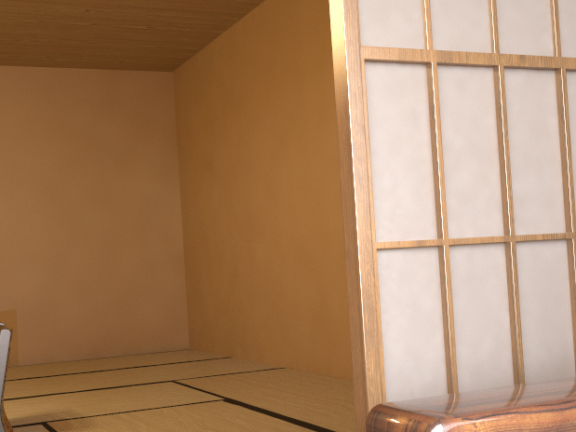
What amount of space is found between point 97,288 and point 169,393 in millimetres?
2543

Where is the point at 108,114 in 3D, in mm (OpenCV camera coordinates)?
(-1567, -881, 7157)

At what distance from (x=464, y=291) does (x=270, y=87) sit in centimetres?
320

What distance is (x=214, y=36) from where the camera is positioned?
6456mm

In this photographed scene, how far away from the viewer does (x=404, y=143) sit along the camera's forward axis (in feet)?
9.18

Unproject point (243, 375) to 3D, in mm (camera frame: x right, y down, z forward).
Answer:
(-288, 1030, 5280)

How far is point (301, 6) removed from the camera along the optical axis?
5232 mm

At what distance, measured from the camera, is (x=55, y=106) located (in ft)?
22.8

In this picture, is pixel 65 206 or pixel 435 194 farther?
pixel 65 206

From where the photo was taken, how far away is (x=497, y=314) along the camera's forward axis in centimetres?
264

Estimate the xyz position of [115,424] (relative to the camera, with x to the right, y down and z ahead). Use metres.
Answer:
(-0.80, 0.97, 3.75)

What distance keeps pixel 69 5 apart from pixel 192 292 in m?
2.77

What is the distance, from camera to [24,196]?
6.77 meters

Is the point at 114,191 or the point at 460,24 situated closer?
the point at 460,24

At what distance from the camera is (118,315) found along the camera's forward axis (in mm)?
7040

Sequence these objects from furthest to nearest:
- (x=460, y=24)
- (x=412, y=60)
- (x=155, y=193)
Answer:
(x=155, y=193), (x=460, y=24), (x=412, y=60)

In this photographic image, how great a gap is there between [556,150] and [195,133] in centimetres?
441

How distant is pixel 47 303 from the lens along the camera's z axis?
22.2 feet

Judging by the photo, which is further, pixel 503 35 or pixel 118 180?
pixel 118 180

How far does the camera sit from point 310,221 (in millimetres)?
5197

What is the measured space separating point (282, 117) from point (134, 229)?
2251 mm

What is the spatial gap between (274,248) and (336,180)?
0.97 metres

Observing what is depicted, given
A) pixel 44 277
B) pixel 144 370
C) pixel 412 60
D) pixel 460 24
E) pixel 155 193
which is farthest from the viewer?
pixel 155 193
